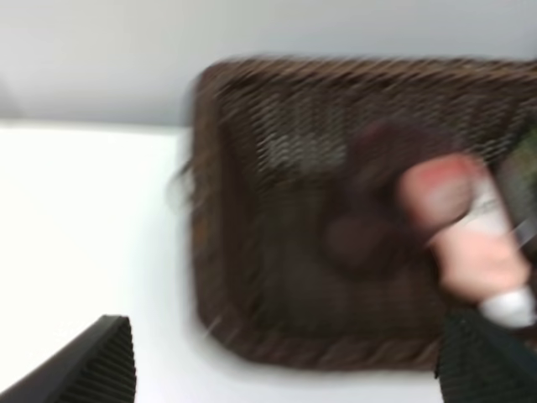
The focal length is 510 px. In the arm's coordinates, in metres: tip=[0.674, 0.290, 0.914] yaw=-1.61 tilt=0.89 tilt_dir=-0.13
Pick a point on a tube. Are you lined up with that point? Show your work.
Tube: pixel (470, 235)
Going straight down, the gripper lands: below the picture
Error right in the picture: about 0.142 m
Error up in the picture: about 0.105 m
Picture right, in the arm's axes = (cos(yaw), sin(yaw)) = (cos(-1.61), sin(-1.61)) = (-0.039, -0.999)
Picture up, in the arm's axes = (-sin(yaw), cos(yaw)) = (0.999, -0.039)
Move = error right * picture right + error up * picture up = 0.142 * (-0.039, -0.999) + 0.105 * (0.999, -0.039) = (0.099, -0.146) m
Target = tip + move = (0.674, 0.290) + (0.099, -0.146) = (0.773, 0.144) m
Length of the move = sqrt(0.099^2 + (-0.146)^2) = 0.176 m
Lined up (within 0.02 m)? 0.176 >= 0.02, so no
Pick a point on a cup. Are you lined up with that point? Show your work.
Cup: pixel (377, 192)
Going straight down, the gripper lands: below the picture
Error right in the picture: about 0.095 m
Error up in the picture: about 0.149 m
Picture right, in the arm's axes = (cos(yaw), sin(yaw)) = (cos(-1.61), sin(-1.61)) = (-0.039, -0.999)
Picture up, in the arm's axes = (-sin(yaw), cos(yaw)) = (0.999, -0.039)
Move = error right * picture right + error up * picture up = 0.095 * (-0.039, -0.999) + 0.149 * (0.999, -0.039) = (0.145, -0.101) m
Target = tip + move = (0.674, 0.290) + (0.145, -0.101) = (0.819, 0.189) m
Length of the move = sqrt(0.145^2 + (-0.101)^2) = 0.177 m
Lined up (within 0.02 m)? 0.177 >= 0.02, so no
